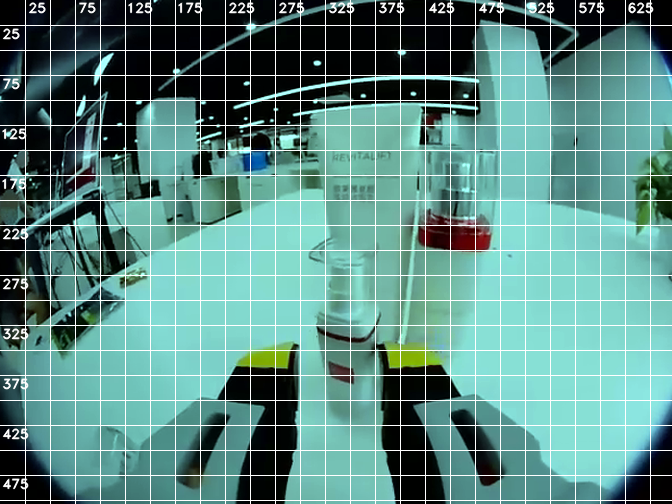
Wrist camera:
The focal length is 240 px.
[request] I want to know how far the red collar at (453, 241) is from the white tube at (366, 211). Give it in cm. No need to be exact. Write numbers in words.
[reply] five centimetres
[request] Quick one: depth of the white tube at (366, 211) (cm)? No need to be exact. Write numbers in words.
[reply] twelve centimetres
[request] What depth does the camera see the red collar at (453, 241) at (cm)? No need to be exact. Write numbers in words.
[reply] ten centimetres
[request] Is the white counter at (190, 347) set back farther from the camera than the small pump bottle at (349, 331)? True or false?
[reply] true
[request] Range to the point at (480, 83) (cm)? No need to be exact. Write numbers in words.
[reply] one hundred ninety-nine centimetres
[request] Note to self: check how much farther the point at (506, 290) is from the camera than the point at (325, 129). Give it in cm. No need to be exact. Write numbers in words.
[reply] fifteen centimetres
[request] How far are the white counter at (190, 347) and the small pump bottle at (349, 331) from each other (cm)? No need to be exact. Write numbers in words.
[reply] twenty-one centimetres
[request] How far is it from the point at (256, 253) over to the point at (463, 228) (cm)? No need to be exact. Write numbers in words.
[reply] forty centimetres
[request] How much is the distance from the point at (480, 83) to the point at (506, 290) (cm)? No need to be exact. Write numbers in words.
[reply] three hundred fifteen centimetres
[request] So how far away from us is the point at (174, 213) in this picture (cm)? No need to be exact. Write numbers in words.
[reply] three hundred sixty-one centimetres
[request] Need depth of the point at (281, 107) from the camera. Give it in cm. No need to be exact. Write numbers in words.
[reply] four hundred seventy-three centimetres
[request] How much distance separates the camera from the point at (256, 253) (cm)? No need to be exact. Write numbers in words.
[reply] forty-three centimetres
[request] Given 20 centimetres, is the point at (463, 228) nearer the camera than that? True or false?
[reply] true
